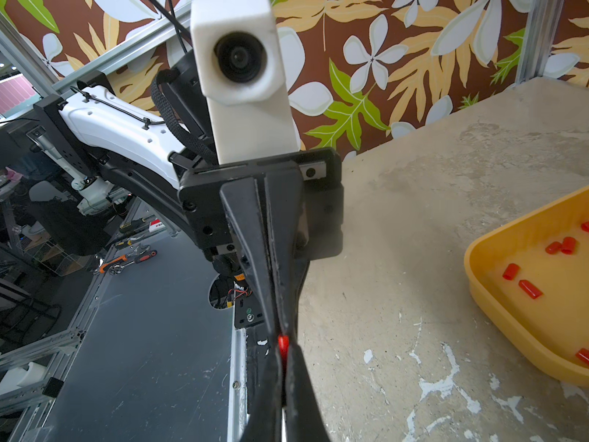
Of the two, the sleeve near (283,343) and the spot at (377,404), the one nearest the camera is the sleeve near (283,343).
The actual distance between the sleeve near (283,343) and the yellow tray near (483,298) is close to 31.5 centimeters.
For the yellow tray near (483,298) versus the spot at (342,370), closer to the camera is the yellow tray near (483,298).
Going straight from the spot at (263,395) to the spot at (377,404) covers 32.1 centimeters.
